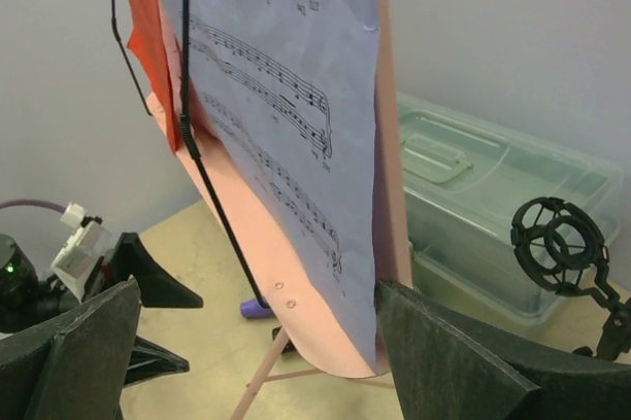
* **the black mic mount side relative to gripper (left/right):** Right.
